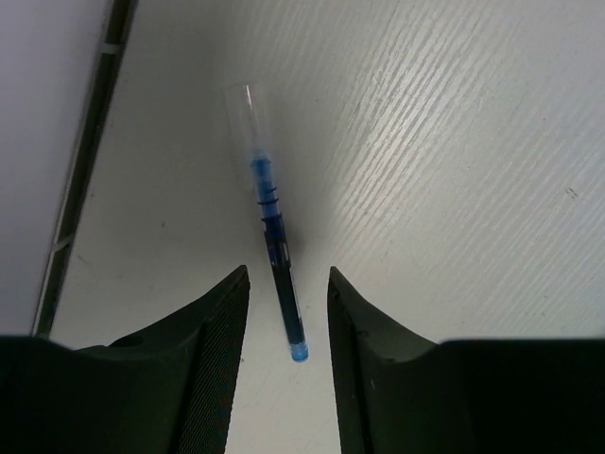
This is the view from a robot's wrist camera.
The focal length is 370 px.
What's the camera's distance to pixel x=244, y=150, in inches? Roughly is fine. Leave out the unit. 6
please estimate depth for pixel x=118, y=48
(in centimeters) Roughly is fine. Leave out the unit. 14
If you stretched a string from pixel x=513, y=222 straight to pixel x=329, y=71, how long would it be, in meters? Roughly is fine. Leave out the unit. 0.11
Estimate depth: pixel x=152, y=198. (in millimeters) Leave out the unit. 170
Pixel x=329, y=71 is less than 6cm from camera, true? No
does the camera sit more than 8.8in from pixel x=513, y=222 No
